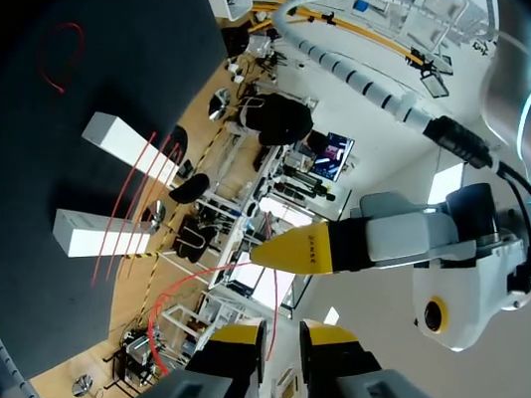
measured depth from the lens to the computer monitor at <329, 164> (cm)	240
